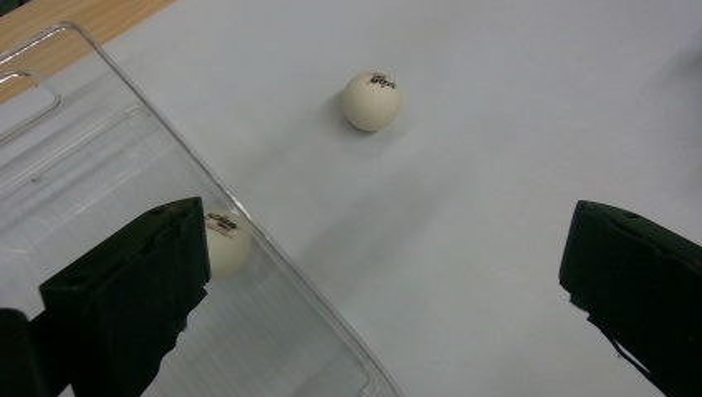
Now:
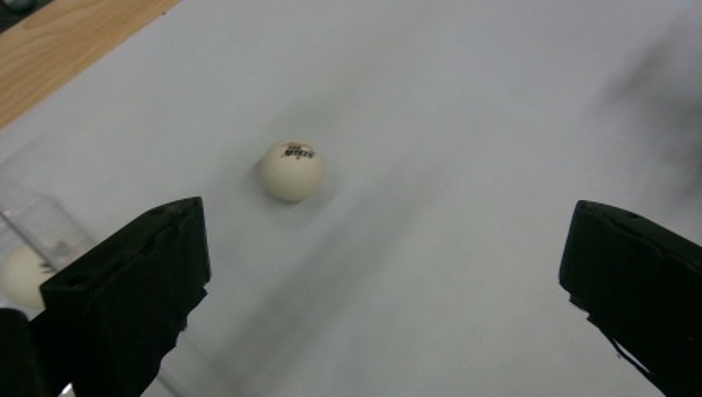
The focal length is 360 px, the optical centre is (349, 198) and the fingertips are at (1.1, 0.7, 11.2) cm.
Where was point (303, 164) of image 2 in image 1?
[385, 94]
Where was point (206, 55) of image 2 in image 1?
out of view
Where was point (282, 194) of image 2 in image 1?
[359, 122]
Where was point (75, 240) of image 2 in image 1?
[167, 147]
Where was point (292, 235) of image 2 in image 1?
[362, 164]
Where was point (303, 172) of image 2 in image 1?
[383, 103]
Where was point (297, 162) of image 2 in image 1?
[380, 91]
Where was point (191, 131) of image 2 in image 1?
[276, 60]
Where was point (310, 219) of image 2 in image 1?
[380, 152]
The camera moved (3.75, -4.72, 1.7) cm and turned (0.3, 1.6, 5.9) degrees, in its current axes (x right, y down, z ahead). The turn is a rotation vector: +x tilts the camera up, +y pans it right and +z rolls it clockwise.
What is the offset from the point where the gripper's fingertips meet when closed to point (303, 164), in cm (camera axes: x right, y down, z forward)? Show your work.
In image 1: (385, 94)
Lens distortion: small
Without the rotation = (385, 94) rotated by (-0.3, -1.6, -5.9) degrees = (364, 94)
Parallax in y = 94 - 164 = -70 px
Pixels from centre = 94 - 198 = -104 px
Depth = (focal length * move down - pixels from centre * move ahead) / parallax = (360 * (-4.72) - (-104) * 1.7) / (-70) = (-1699.2 - (-176.8)) / (-70) = -1522.4 / (-70) = 21.7 cm
Right of the camera = (x - centre x) * depth / focal length = (303 - 349) * 21.7 / 360 = -2.8 cm
Down from the camera = (y - centre y) * depth / focal length = (164 - 198) * 21.7 / 360 = -2.0 cm
Offset = (right, down, depth) - fingertips = (-2.8, -2.0, 21.7) - (1.1, 0.7, 11.2) = (-3.9, -2.7, 10.5) cm
Would the fingertips close on that exact spot? no
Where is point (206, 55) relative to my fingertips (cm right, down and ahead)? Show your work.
In image 1: out of view, so can't triangulate
Depth: about 27.4 cm
Right of the camera: about -11.0 cm
Down from the camera: about -11.0 cm
Offset = (right, down, depth) - fingertips = (-11.0, -11.0, 27.4) - (1.1, 0.7, 11.2) = (-12.1, -11.7, 16.2) cm
Would the fingertips close on that exact spot? no
